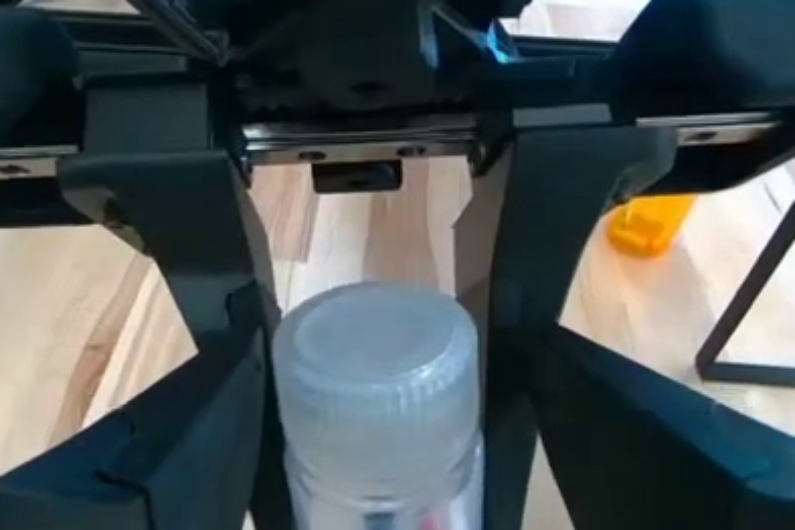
Operator: Using the yellowish bottle at column 644, row 225 as the baseline, is the white cap at column 375, row 346 closer to the camera or farther from it?
Robot: closer
Operator: Where is the white cap at column 375, row 346 relative to the yellowish bottle at column 644, row 225 in the image, left or right?
Robot: left
Operator: Which direction in the image, down or up, should the yellowish bottle at column 644, row 225 be moved toward the white cap at column 375, row 346?
Robot: down
